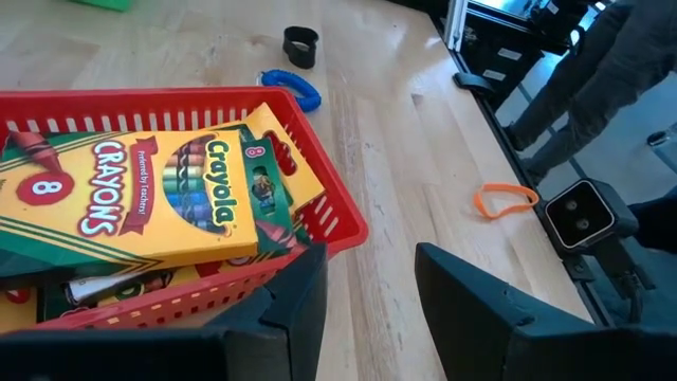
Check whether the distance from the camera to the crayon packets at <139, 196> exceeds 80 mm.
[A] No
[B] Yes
[B]
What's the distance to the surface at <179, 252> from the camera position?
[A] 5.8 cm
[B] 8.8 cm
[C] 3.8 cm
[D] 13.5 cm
[D]
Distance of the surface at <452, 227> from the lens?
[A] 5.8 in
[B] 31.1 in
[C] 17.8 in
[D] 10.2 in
[D]
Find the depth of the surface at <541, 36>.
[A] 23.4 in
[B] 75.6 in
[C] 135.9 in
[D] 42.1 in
[A]
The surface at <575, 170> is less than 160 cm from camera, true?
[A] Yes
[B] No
[B]
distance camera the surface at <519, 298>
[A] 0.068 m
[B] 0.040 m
[A]
